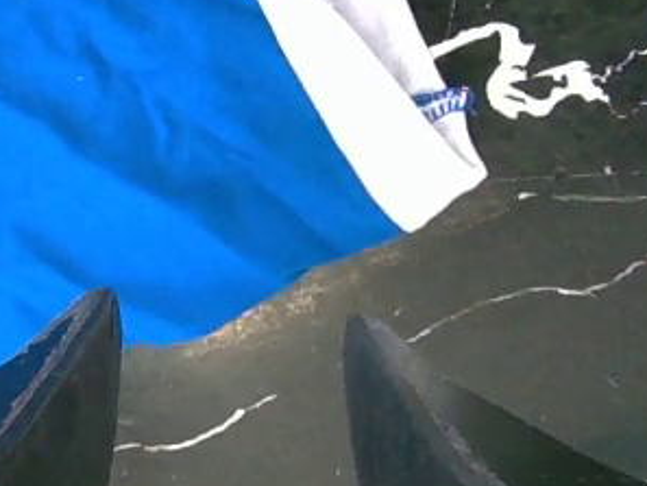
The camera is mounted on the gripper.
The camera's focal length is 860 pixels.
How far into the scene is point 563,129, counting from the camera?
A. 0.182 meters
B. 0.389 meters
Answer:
A
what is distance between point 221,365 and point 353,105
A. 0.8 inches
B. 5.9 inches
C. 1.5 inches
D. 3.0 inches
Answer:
D
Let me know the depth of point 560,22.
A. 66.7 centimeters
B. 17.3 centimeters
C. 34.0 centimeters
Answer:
B
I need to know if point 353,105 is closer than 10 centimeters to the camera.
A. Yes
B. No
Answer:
B
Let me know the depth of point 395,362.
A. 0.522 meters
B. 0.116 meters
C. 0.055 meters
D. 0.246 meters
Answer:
B
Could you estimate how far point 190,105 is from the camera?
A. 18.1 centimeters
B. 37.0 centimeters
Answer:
A
